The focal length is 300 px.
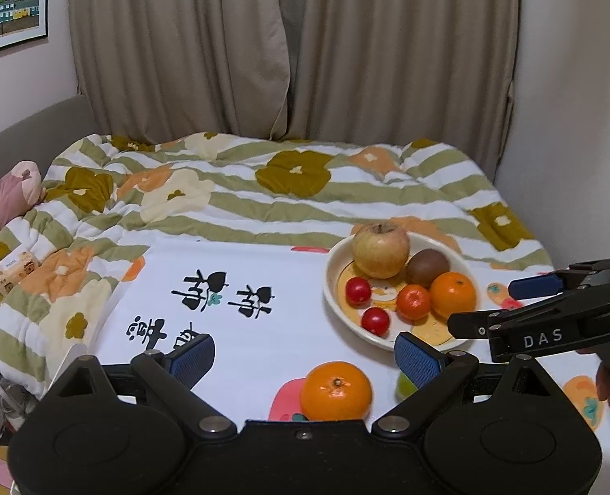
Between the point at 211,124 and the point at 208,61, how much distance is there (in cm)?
30.7

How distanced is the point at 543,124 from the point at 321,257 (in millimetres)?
1151

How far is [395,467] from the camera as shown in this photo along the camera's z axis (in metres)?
0.045

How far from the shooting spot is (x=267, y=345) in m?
0.300

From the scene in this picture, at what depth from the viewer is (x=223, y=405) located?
24.3 cm

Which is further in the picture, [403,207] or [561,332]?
[403,207]

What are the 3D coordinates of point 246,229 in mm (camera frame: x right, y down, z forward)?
(-154, -49, 794)

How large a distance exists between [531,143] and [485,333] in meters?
1.260

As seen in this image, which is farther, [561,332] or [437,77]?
[437,77]

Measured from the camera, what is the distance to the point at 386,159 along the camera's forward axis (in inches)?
44.76

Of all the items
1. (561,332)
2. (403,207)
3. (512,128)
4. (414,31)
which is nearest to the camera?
(561,332)

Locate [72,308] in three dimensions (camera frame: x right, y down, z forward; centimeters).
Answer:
(-54.1, 13.0, 54.1)

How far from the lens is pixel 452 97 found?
1156 millimetres

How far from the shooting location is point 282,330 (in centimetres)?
31.7

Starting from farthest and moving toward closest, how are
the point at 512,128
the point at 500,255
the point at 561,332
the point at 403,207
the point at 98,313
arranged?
1. the point at 512,128
2. the point at 403,207
3. the point at 500,255
4. the point at 98,313
5. the point at 561,332

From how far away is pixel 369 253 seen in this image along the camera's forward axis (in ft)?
1.124

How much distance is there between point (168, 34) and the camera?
39.43 inches

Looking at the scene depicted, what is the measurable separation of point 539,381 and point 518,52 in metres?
1.547

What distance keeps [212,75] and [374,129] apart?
77.8 cm

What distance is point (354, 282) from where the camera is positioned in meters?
0.333

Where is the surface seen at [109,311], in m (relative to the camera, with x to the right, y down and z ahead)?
(-0.244, 0.076, 0.316)

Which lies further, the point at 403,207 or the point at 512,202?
the point at 512,202

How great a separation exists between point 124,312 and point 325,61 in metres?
1.222
